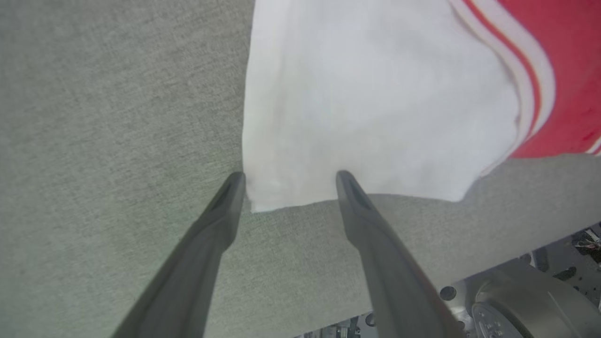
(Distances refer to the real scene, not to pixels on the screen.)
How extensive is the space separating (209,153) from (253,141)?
2.4cm

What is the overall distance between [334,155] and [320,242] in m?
0.053

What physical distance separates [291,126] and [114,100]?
0.088m

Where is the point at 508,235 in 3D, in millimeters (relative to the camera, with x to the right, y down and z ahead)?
(134, 47, 140)

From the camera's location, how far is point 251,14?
104mm

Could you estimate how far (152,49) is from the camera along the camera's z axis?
107 millimetres

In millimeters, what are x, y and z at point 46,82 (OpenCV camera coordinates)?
(-127, -40, 109)

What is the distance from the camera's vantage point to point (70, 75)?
108 millimetres

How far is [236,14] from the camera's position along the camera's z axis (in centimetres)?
10.4

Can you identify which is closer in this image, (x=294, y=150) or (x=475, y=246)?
(x=294, y=150)

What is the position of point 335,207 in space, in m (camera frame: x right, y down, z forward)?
(0.021, 0.026, 0.128)

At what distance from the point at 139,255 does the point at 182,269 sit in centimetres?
9.1

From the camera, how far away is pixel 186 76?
109 mm

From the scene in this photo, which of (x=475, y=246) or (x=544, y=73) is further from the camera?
(x=475, y=246)

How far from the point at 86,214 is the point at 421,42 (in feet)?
0.641

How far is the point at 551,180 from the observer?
0.427 feet

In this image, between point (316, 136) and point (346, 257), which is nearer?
point (316, 136)

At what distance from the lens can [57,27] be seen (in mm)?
105

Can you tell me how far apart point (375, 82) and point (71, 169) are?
6.43 inches

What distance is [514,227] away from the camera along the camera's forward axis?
138 mm

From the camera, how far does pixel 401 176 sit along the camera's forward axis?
12.4 centimetres
